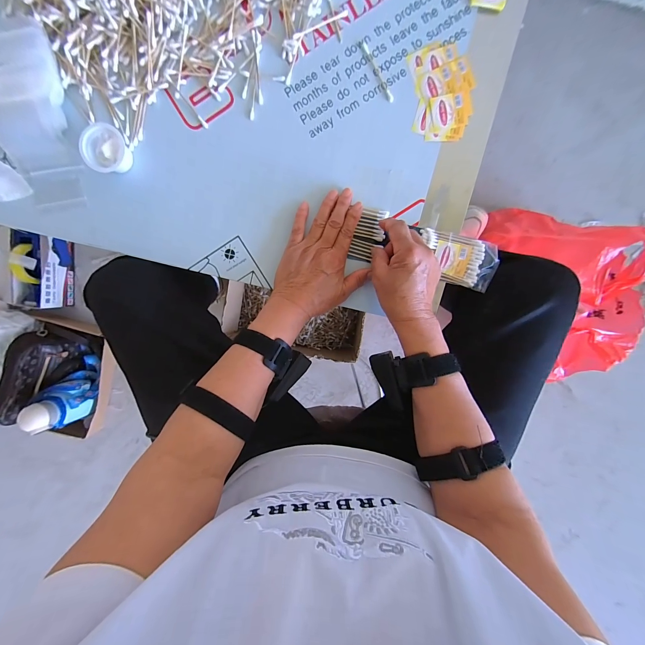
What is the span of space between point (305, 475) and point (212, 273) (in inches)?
11.01

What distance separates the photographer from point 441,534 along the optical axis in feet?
0.599

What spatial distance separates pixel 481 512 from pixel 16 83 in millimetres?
670

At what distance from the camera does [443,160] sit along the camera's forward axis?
1.199ft

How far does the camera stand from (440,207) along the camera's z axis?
372mm

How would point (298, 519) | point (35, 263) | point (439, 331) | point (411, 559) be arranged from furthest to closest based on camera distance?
point (35, 263), point (439, 331), point (298, 519), point (411, 559)

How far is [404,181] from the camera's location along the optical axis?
0.368 metres

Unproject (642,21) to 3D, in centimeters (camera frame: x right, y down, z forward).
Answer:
(83.4, -78.4, 73.6)

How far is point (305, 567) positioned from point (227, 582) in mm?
43

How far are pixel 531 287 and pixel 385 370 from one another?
0.665ft

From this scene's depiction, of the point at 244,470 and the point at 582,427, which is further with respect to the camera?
the point at 582,427

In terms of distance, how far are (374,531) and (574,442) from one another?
106.1cm

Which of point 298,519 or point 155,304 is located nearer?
point 298,519

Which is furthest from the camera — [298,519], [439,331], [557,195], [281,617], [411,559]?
[557,195]

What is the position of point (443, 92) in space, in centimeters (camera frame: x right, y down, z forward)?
(15.1, -28.6, 35.1)

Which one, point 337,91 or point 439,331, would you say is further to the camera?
point 337,91

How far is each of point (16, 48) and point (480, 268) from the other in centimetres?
60.8

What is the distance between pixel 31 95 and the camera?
326 mm

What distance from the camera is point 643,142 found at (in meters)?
0.788

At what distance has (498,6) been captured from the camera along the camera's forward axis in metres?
0.336

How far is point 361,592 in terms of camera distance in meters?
0.156

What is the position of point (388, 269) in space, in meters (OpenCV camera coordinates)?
(0.076, -0.060, 0.324)

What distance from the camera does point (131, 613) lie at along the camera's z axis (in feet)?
0.448
